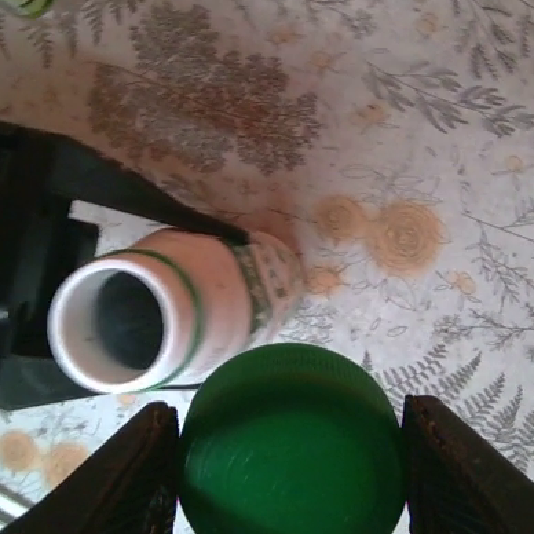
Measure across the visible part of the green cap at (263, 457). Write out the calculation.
Physical size ≈ 3.7 cm
Opposite edges: (182, 457), (402, 457)
Size in pixels = 402 − 182 = 220 px
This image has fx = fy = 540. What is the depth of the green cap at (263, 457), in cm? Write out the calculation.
Distance = focal length × physical size ÷ size in pixels = 540 × 3.7 ÷ 220 = 9.1 cm
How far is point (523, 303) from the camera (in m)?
0.315
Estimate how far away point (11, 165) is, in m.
0.191
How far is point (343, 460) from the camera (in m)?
0.087
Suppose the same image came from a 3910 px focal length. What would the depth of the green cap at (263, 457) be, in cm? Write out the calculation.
Distance = focal length × physical size ÷ size in pixels = 3910 × 3.7 ÷ 220 = 65.8 cm
